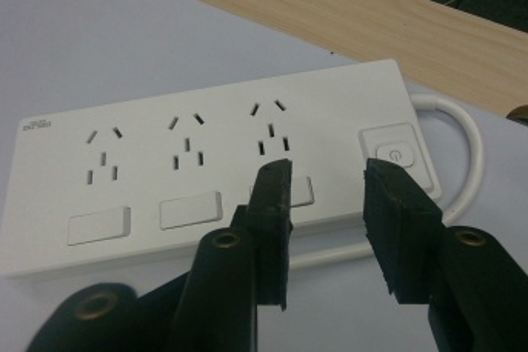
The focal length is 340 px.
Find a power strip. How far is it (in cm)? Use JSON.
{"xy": [203, 174], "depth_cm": 16.7}
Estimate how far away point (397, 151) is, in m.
0.17
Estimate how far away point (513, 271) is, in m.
0.07
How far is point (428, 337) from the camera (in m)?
0.16
